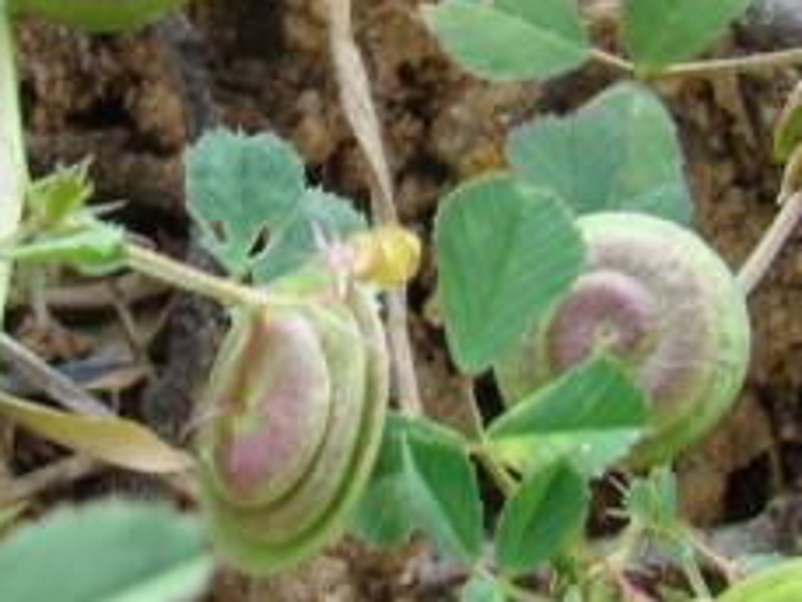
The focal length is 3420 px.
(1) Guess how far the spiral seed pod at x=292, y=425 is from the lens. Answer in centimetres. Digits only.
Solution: 17.9
